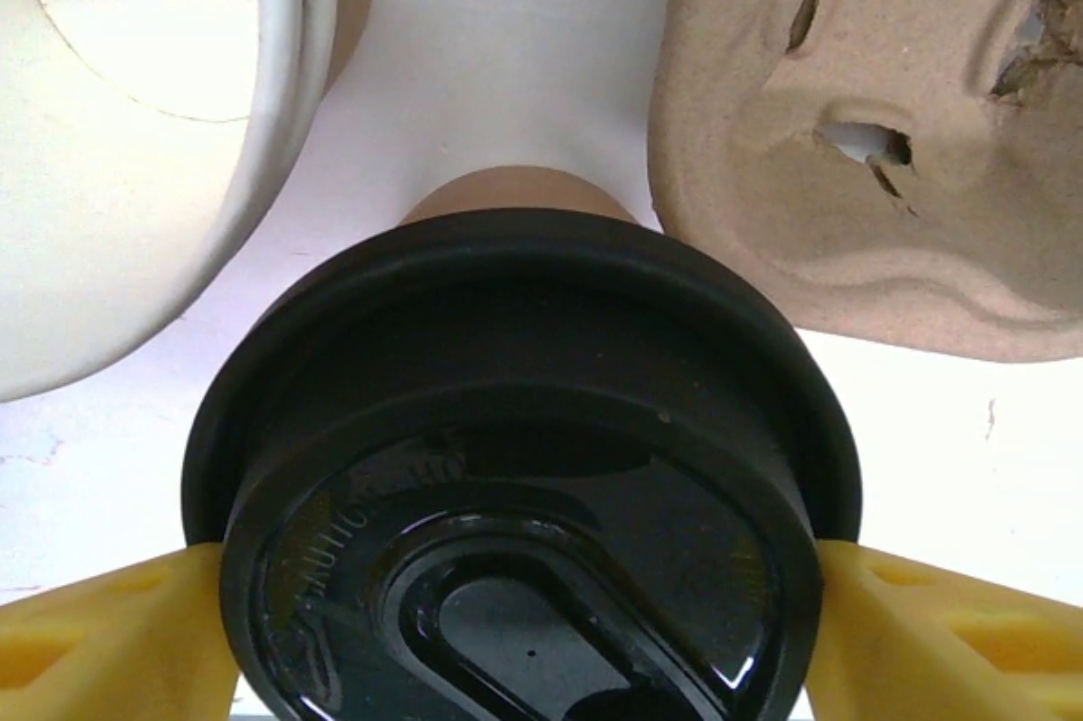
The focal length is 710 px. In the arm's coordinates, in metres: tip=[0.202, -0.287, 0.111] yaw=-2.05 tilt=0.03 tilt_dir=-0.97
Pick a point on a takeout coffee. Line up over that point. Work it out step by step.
Takeout coffee: at (523, 371)
Where the gripper would land: (517, 579)
Offset right in the picture ≈ 0.001 m
Offset up in the picture ≈ 0.037 m
Picture right, in the arm's axes = (cos(yaw), sin(yaw)) = (cos(-2.05), sin(-2.05)) = (-0.461, -0.887)
Picture up, in the arm's axes = (-sin(yaw), cos(yaw)) = (0.887, -0.461)
Move = offset right · picture right + offset up · picture up = 0.001 · (-0.461, -0.887) + 0.037 · (0.887, -0.461) = (0.032, -0.018) m
Target = tip + move = (0.202, -0.287) + (0.032, -0.018) = (0.234, -0.305) m
Length of the move = √(0.032² + (-0.018)²) = 0.037 m
Lined up before the move (within 0.02 m)? 0.037 ≥ 0.02, so no
